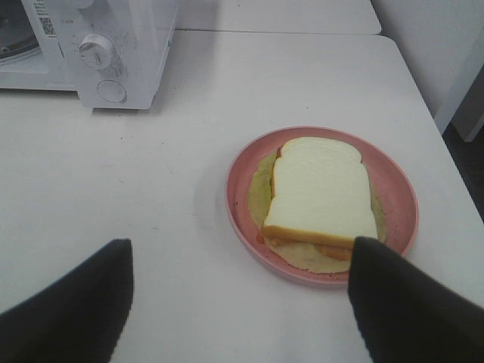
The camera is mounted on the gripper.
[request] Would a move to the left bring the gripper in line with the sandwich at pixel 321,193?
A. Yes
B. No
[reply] B
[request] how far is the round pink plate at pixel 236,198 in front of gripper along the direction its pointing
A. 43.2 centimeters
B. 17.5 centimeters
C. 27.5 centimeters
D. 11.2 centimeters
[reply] C
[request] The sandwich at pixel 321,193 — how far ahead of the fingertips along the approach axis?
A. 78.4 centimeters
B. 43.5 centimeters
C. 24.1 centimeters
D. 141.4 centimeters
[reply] C
